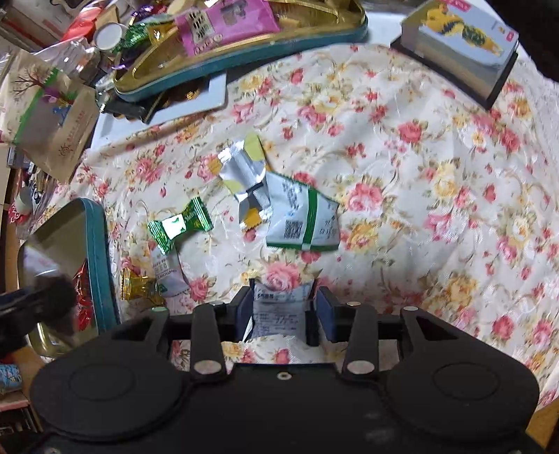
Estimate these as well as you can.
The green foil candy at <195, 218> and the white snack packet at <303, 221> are 10.9 centimetres apart.
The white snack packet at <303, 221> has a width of 4.5 centimetres.
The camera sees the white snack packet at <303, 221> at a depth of 17.6 centimetres.
